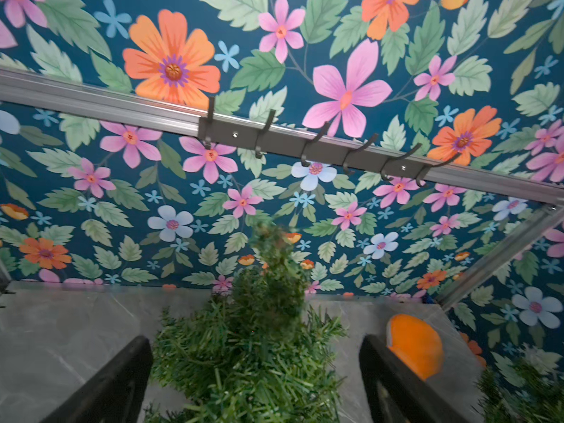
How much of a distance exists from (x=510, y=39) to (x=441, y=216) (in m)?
0.330

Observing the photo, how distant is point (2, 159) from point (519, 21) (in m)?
0.764

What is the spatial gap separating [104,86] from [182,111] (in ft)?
0.346

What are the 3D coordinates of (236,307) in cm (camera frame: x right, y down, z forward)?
(-4.5, 8.6, 22.2)

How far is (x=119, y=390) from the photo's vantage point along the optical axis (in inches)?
2.47

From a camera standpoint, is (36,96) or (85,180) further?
(85,180)

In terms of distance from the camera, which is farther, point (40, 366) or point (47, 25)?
point (40, 366)

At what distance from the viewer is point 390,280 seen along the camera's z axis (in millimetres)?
724

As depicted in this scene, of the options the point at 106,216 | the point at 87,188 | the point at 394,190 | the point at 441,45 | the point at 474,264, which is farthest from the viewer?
the point at 474,264

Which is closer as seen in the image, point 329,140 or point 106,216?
point 329,140

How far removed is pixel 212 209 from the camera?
0.455 meters

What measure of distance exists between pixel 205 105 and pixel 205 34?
0.081 meters

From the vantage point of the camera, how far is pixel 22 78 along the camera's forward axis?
0.263m

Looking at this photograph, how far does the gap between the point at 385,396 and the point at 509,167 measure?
2.042 ft

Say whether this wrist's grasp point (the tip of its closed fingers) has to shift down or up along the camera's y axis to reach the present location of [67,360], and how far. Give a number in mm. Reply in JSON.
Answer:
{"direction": "down", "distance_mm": 198}

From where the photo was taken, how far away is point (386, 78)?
1.194 ft

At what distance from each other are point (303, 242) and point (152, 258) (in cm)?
34.3

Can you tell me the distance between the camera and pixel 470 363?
26.20 inches

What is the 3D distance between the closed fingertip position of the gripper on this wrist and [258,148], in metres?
0.290

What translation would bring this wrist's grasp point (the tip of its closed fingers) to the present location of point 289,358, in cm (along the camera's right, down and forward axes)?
(1.4, 5.5, 8.9)

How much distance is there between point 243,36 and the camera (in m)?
0.299

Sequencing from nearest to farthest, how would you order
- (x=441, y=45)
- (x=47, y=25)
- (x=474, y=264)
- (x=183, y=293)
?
(x=47, y=25)
(x=441, y=45)
(x=183, y=293)
(x=474, y=264)

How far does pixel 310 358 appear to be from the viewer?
19.2cm

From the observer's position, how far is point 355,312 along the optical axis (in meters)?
0.671

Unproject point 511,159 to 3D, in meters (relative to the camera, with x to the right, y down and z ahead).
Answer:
(0.447, -0.095, 0.509)

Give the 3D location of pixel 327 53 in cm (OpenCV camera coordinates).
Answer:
(6.0, -20.0, 32.8)

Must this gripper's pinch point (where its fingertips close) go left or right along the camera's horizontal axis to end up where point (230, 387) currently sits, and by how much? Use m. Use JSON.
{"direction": "left", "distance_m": 0.030}
